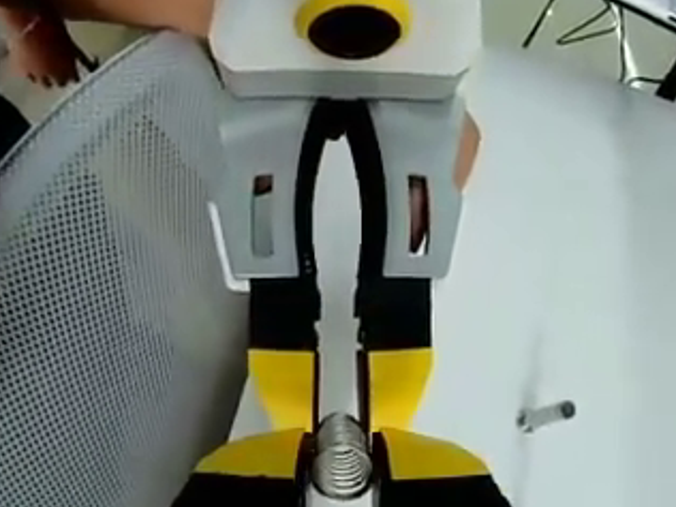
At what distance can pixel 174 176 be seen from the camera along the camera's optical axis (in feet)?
0.812

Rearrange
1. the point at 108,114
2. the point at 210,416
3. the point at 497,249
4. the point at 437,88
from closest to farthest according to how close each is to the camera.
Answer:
the point at 437,88
the point at 108,114
the point at 210,416
the point at 497,249

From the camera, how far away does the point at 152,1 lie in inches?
7.26

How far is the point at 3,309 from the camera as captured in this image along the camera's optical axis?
0.163m

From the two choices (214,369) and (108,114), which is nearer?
(108,114)

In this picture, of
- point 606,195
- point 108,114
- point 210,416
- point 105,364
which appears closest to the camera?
point 108,114

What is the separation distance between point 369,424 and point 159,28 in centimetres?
21.0

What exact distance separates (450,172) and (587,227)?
10.90 inches

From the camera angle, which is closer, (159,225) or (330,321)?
(159,225)

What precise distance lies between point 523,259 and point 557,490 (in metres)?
0.179

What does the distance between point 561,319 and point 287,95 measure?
27.8 cm

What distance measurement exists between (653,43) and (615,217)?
219.5 cm

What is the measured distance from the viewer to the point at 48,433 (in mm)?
186

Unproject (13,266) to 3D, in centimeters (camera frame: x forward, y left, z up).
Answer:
(16.8, 14.7, -0.7)

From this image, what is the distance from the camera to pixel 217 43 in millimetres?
108

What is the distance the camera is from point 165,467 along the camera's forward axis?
0.260 m

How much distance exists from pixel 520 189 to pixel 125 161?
31.0 cm

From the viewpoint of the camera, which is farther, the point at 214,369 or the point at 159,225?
the point at 214,369

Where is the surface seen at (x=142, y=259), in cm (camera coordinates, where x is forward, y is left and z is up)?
(24.2, 11.2, -0.4)

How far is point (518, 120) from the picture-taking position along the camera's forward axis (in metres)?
0.406

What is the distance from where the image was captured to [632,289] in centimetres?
32.8

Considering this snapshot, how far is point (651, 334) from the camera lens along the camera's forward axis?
30.9 centimetres

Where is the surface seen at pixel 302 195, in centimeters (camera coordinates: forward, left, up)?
(14.4, 1.1, 1.9)
